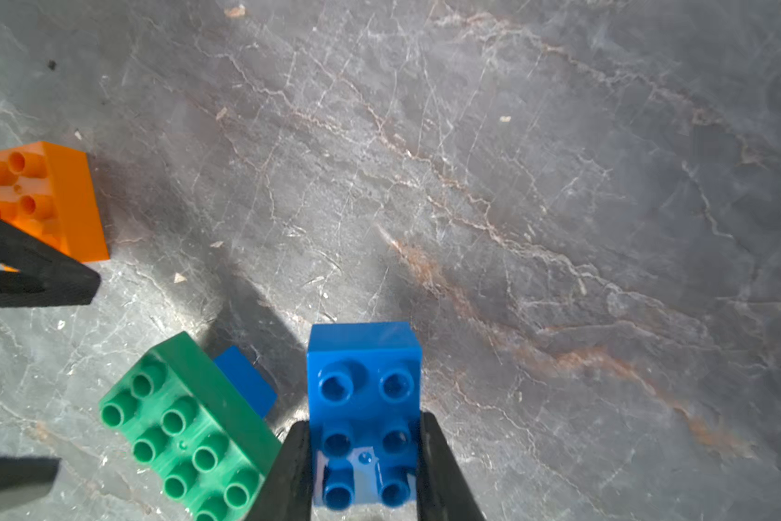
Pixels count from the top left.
the orange brick at (34, 178) camera range ... 12.8 centimeters
the blue brick at (364, 360) aperture needed ... 3.1 centimeters
